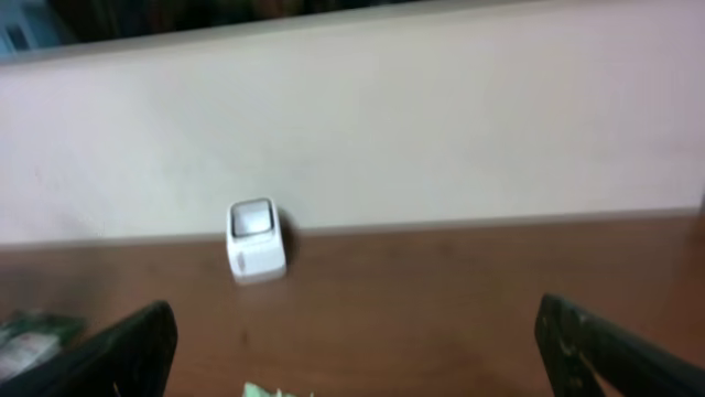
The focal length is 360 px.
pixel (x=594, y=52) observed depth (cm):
53
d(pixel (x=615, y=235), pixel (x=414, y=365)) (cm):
42
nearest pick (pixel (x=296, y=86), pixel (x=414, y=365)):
pixel (x=414, y=365)
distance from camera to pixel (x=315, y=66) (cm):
58
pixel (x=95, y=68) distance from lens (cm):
61
